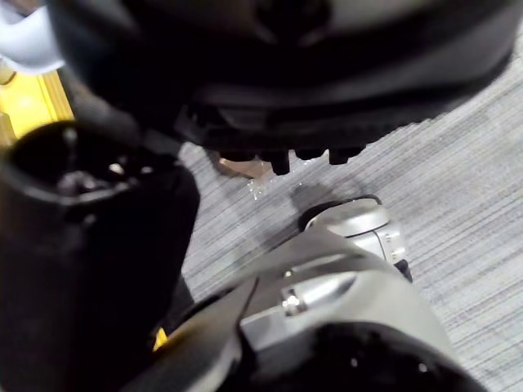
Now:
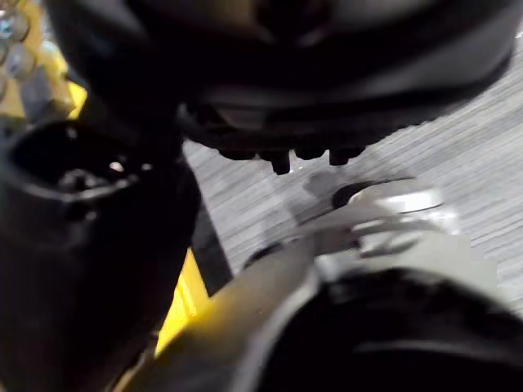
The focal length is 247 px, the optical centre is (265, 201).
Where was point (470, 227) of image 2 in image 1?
[428, 238]
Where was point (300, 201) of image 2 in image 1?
[266, 228]
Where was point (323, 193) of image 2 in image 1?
[287, 217]
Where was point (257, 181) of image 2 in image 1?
[221, 212]
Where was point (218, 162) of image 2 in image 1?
hidden
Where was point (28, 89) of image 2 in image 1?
out of view
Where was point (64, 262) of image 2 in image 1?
on the gripper
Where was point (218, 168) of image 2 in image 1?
hidden
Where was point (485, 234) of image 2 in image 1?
[442, 244]
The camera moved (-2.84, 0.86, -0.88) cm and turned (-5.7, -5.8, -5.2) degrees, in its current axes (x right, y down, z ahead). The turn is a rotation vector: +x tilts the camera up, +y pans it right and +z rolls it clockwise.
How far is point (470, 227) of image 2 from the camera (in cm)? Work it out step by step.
In image 1: (428, 238)
Lens distortion: small
Corrected for the turn = (428, 238) rotated by (5.7, 5.8, 5.2) degrees = (461, 232)
Parallax in x = 461 − 470 = -9 px, too small to triangulate
Depth by eye ≈ 52.9 cm
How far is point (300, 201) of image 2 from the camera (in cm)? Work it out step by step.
In image 1: (266, 228)
Lens distortion: small
Corrected for the turn = (266, 228) rotated by (5.7, 5.8, 5.2) degrees = (290, 205)
Parallax in x = 290 − 300 = -10 px
Pixels from centre = 290 − 265 = 25 px
Depth = (focal length × move right − pixels from centre × move ahead) ÷ parallax = (247 × (-2.84) − 25 × (-0.88)) ÷ (-10) = (-701.48 − (-22)) ÷ (-10) = -679.48 ÷ (-10) = 67.9 cm
